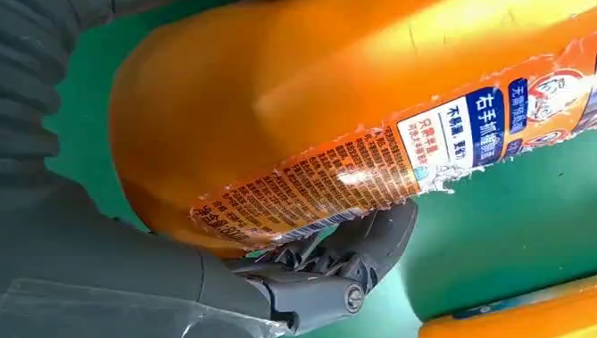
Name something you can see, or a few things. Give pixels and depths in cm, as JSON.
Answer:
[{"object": "orange bottle", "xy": [391, 72], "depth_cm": 8.7}]

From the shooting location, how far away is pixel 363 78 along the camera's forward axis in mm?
89

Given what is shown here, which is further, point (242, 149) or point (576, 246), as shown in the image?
point (576, 246)

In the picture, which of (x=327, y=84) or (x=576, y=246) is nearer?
(x=327, y=84)

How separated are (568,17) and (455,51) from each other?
2.4 cm

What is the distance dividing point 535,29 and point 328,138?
52mm

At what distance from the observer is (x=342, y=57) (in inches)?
3.46

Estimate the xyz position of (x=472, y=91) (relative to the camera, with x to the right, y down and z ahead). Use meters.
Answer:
(0.041, -0.018, 0.088)

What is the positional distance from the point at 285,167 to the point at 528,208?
5.73 inches

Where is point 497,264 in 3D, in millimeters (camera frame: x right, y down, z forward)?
(116, 56, 217)

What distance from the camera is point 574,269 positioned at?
0.715 ft

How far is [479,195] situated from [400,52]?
11.9 centimetres

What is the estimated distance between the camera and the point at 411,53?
0.280 ft

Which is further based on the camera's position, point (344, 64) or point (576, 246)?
point (576, 246)

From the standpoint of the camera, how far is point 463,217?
19.0 centimetres

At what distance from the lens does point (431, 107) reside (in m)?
0.090

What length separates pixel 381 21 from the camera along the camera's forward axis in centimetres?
8.5

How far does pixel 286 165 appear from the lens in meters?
0.099
